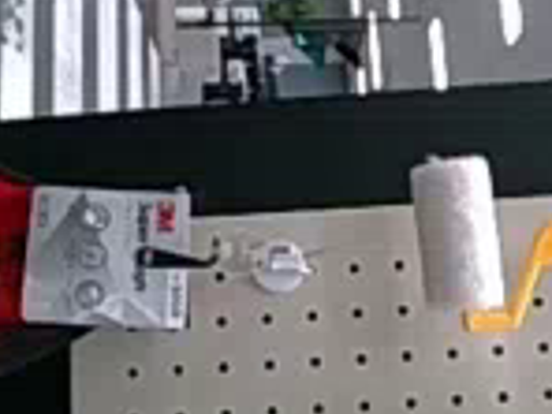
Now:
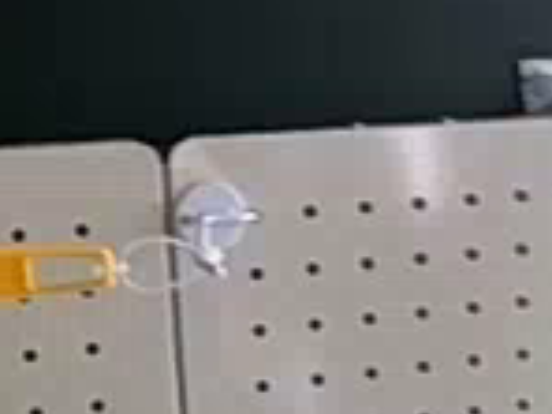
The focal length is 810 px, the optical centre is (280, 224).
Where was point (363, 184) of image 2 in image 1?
out of view
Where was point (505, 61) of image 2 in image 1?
out of view
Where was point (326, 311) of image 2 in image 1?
out of view
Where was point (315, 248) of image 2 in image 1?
out of view
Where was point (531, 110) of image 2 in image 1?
out of view
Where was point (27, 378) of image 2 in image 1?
out of view
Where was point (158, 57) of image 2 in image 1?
out of view
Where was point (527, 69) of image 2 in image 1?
out of view
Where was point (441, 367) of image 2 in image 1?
out of view
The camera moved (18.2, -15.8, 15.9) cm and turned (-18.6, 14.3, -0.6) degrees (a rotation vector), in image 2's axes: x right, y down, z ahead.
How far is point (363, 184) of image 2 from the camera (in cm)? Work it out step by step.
In image 1: out of view, so can't triangulate
Estimated depth ≈ 40.8 cm
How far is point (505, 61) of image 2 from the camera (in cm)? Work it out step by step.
In image 1: out of view, so can't triangulate
Estimated depth ≈ 44.7 cm
